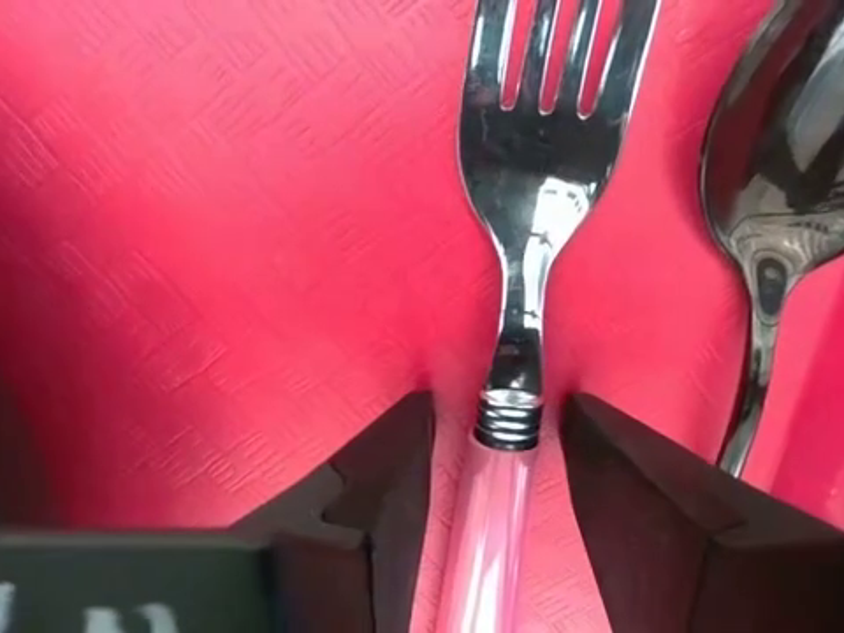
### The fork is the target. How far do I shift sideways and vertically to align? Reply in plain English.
0.4 centimetres right and 4.1 centimetres up, roughly.

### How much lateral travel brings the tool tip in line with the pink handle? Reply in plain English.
Just about 0.2 centimetres left.

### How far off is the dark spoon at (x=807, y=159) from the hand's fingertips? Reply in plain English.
About 6.6 centimetres.

